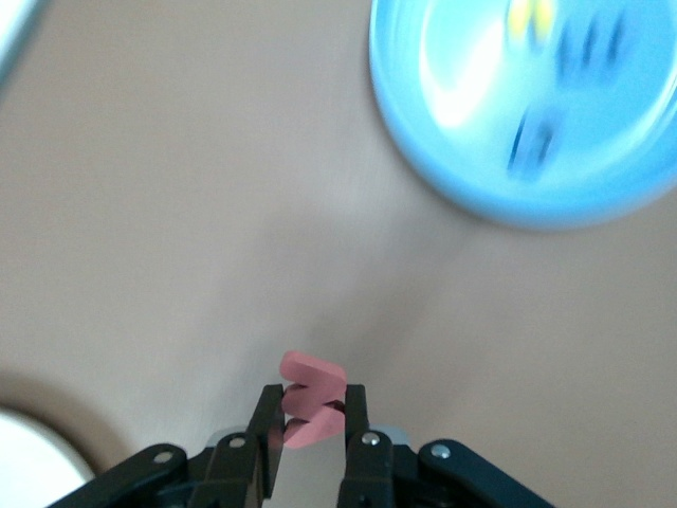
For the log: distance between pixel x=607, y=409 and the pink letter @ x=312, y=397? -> 20.8 cm
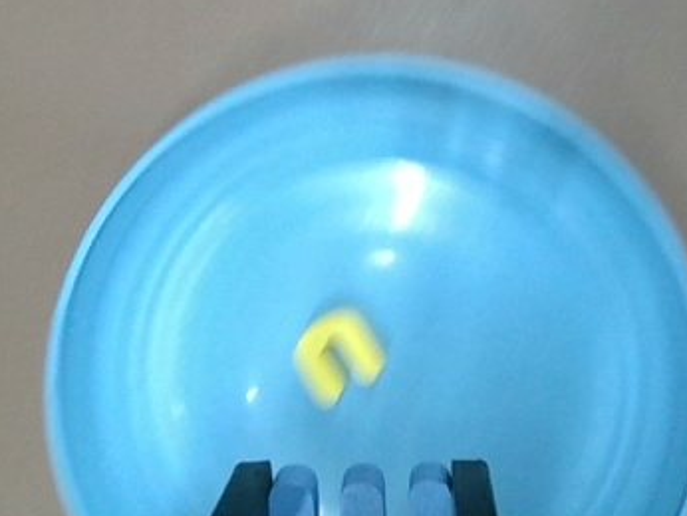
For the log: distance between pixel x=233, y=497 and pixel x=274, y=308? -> 10.8 cm
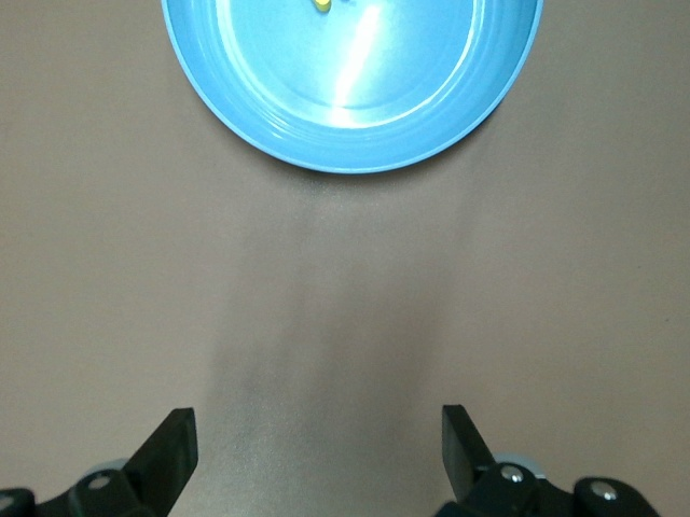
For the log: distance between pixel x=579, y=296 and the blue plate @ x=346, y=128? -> 17.3 cm
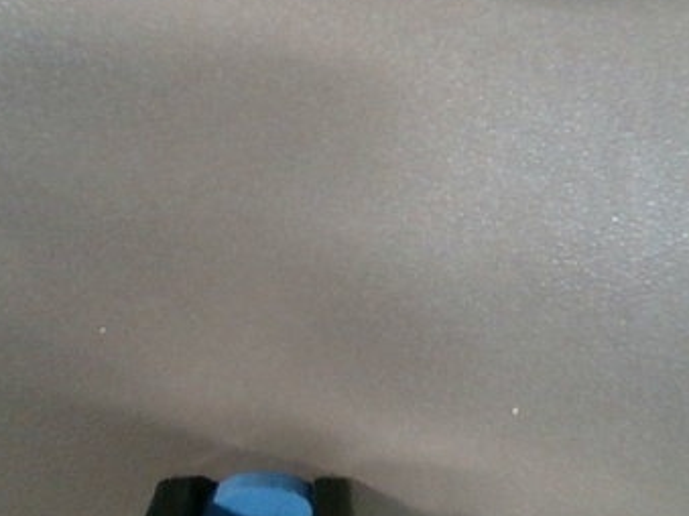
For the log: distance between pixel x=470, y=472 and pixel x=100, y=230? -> 8.7 cm
